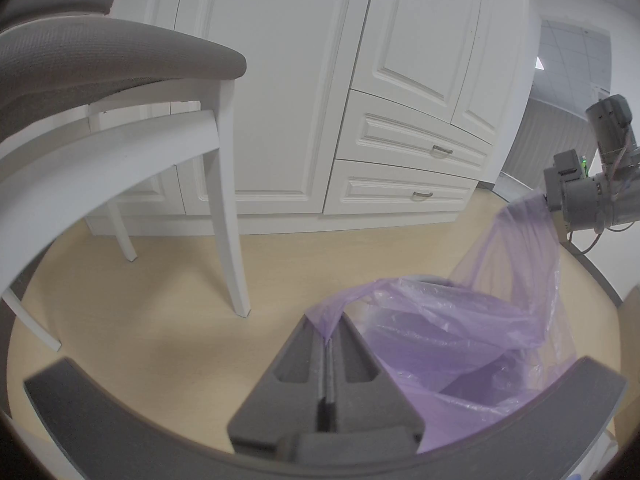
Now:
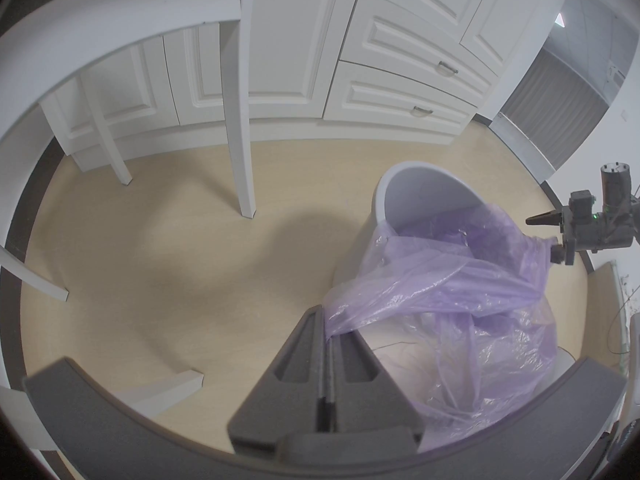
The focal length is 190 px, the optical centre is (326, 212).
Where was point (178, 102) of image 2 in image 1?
[185, 194]
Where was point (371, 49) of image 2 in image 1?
[365, 145]
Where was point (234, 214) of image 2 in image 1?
[228, 311]
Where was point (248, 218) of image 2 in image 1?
[242, 317]
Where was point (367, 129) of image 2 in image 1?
[368, 219]
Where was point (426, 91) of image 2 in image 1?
[424, 176]
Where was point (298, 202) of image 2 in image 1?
[295, 303]
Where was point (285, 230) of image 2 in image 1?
[278, 332]
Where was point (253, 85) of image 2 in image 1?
[255, 184]
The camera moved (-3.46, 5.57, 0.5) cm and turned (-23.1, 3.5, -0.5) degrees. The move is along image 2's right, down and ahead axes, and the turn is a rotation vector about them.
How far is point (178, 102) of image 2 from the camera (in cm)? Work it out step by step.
Same point in image 1: (185, 194)
Lens distortion: too large to triangulate
Depth ≈ 34.1 cm
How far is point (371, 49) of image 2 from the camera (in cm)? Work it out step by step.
Same point in image 1: (365, 145)
Lens distortion: too large to triangulate
Depth ≈ 39.3 cm
